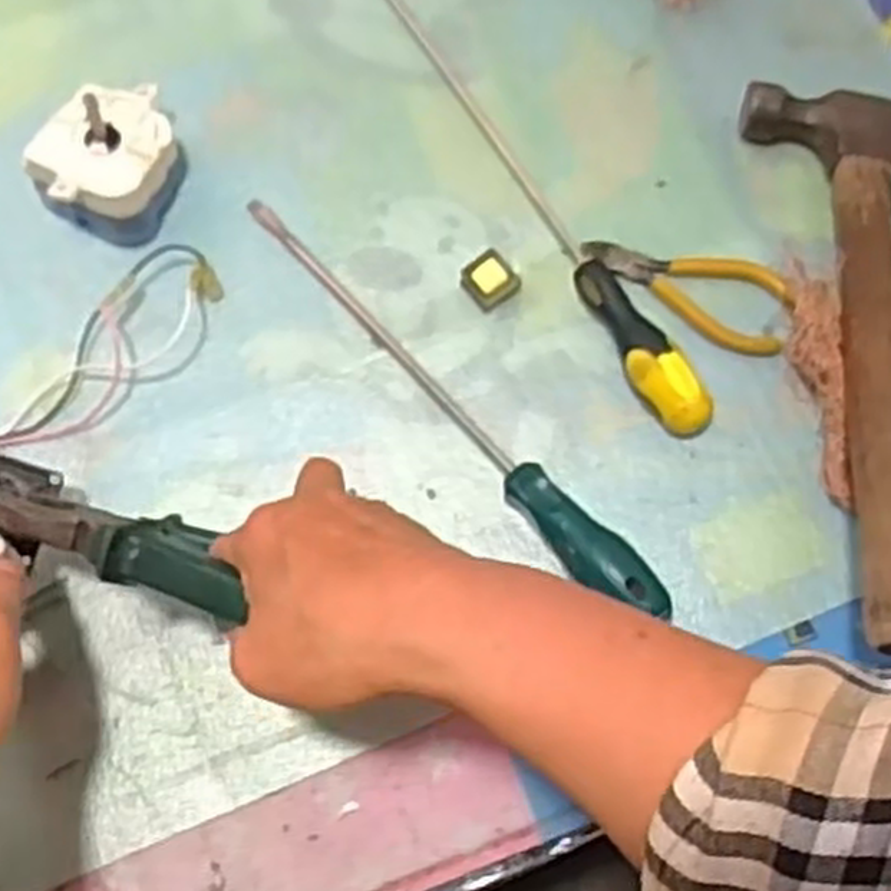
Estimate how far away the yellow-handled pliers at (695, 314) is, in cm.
56.1
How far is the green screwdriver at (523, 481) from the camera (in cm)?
53.7
